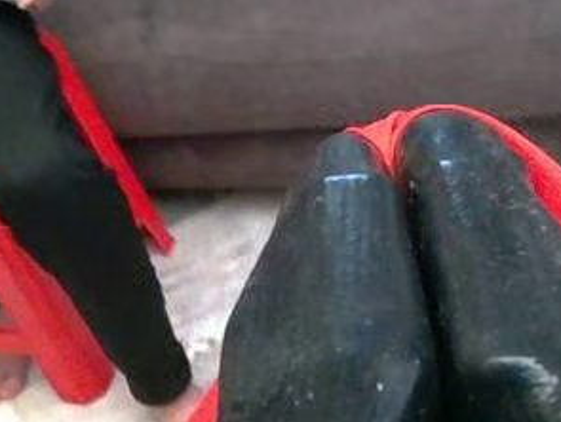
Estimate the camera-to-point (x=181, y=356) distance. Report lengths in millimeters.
around 912mm
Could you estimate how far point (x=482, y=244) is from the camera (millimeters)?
around 63mm
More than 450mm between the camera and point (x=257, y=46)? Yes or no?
yes
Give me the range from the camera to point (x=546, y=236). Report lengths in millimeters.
around 64mm
